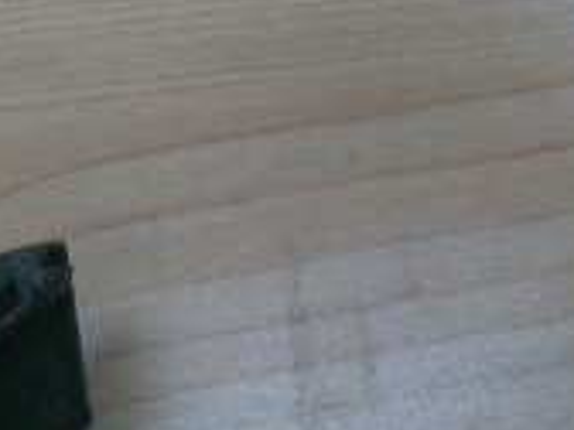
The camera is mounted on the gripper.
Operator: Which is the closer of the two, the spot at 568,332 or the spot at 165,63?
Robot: the spot at 568,332
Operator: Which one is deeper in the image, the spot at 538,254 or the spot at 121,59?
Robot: the spot at 121,59
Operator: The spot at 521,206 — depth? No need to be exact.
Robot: approx. 5 inches
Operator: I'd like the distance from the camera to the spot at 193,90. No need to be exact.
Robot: approx. 5 inches
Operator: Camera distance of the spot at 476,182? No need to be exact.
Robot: approx. 5 inches
